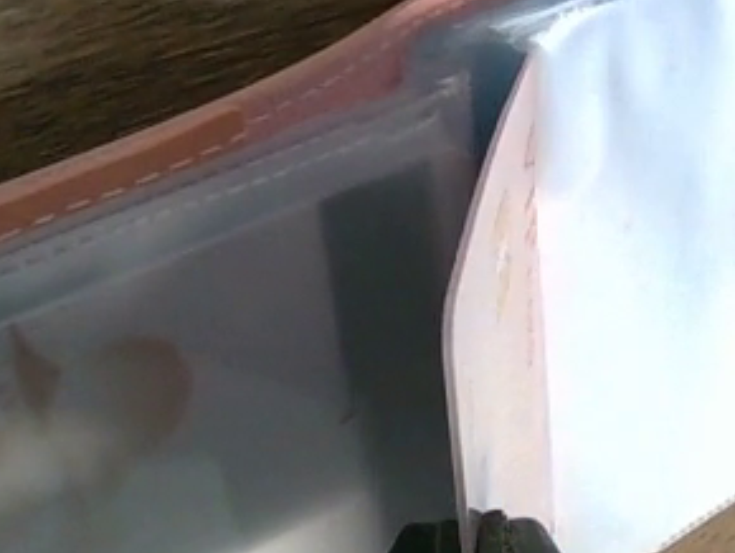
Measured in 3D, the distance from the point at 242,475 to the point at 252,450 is 0.3 cm.
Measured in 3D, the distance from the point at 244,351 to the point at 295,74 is 2.8 cm.
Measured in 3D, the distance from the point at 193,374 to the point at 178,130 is 2.4 cm.
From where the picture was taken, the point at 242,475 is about 10.9 cm away.
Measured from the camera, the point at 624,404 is 14.7 cm away.
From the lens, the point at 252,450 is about 10.9 cm away.
